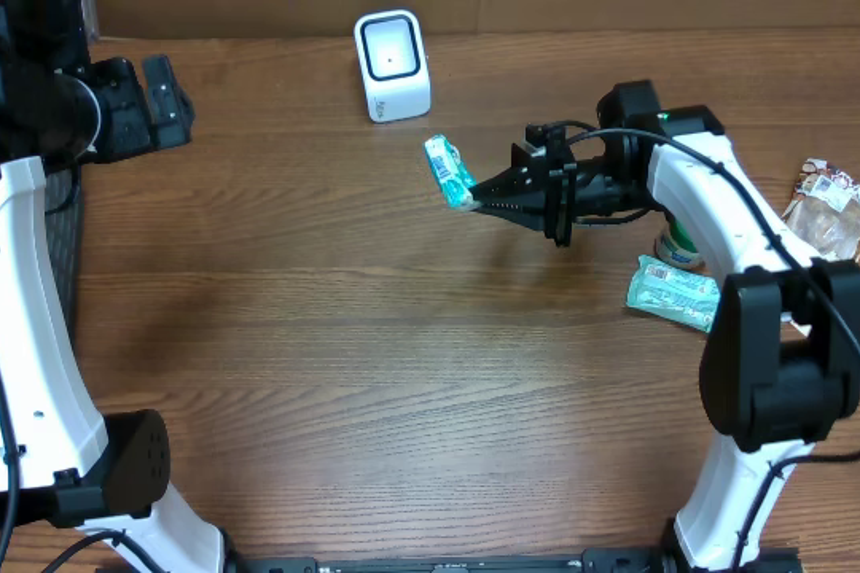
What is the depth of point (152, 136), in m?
0.523
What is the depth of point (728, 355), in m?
0.510
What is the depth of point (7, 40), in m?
0.374
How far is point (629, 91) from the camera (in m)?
0.729
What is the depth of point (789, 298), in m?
0.516
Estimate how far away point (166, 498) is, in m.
0.571
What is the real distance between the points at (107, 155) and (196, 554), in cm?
34.6
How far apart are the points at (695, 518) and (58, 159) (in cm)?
60.9
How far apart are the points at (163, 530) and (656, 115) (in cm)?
54.0
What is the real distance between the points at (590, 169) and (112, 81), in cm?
43.7
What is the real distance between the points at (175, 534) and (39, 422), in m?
0.232
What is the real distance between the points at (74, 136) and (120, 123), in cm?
5.5
